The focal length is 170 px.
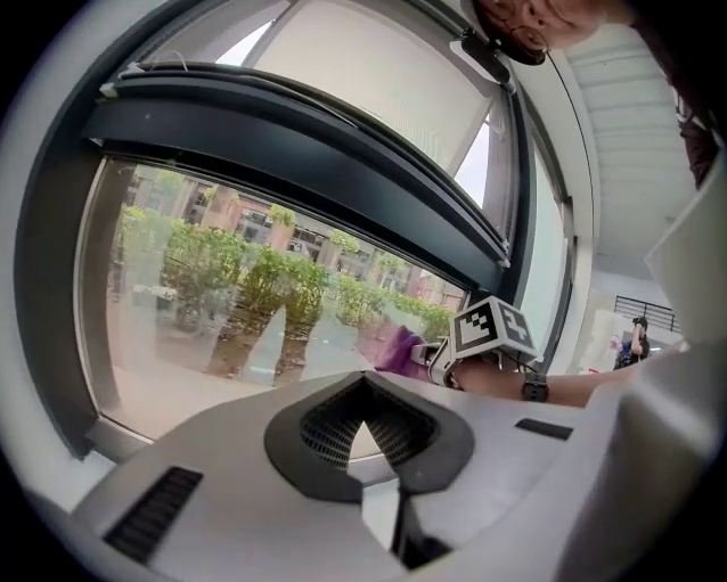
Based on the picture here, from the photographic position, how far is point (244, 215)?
0.22m

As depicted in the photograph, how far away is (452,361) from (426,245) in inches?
6.26

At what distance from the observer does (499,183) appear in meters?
0.35

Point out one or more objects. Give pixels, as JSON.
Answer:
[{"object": "glass", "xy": [215, 302]}, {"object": "cloth", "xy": [398, 350]}]

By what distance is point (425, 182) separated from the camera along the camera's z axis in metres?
0.20

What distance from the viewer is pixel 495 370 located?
0.505ft

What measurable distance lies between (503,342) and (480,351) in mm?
24

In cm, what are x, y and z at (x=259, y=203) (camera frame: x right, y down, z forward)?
(-15.6, -13.1, 21.8)

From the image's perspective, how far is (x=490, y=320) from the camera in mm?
157

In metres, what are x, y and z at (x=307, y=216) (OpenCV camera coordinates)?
(-0.086, -0.113, 0.243)

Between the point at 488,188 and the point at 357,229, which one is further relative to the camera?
the point at 488,188

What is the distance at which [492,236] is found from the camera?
0.931 ft

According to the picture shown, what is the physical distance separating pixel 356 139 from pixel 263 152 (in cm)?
9.8

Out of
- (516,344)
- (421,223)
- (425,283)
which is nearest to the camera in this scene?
(516,344)

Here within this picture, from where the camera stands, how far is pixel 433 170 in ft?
0.66

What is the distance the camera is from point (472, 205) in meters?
0.25

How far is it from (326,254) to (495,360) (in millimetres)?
281

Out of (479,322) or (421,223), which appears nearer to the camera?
(479,322)
